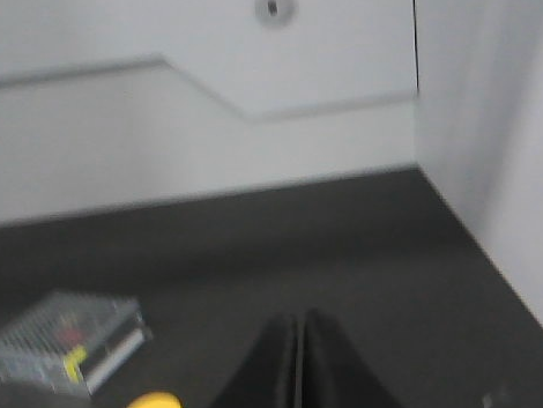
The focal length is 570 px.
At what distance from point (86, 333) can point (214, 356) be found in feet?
0.40

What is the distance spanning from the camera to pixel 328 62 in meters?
0.85

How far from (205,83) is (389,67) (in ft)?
0.91

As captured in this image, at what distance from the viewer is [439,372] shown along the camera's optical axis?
47.9 cm

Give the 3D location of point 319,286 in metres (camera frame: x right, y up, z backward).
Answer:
(0.054, -0.092, -0.638)

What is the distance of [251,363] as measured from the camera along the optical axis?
0.09 m

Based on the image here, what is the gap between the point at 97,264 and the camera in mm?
782

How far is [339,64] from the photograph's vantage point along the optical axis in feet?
2.80

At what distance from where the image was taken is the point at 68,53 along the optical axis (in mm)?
846

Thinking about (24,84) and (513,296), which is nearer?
(513,296)

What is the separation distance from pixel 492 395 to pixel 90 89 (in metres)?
0.71

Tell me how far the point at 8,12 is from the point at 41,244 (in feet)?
1.09

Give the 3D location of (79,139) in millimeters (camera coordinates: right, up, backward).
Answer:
(-304, 103, -928)

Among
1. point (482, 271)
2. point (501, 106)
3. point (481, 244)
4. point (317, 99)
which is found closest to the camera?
point (501, 106)

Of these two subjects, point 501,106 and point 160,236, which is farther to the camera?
point 160,236

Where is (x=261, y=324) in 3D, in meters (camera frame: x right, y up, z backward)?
(-0.010, -0.124, -0.588)

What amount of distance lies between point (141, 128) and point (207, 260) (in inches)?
11.55

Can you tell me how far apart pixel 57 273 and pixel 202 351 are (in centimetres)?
31.1

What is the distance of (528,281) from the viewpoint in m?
0.53

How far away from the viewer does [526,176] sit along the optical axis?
19.87 inches

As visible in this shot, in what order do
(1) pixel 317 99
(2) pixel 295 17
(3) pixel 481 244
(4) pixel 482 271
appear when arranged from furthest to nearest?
(1) pixel 317 99 → (2) pixel 295 17 → (3) pixel 481 244 → (4) pixel 482 271

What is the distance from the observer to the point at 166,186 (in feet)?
3.17

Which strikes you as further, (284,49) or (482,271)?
(284,49)
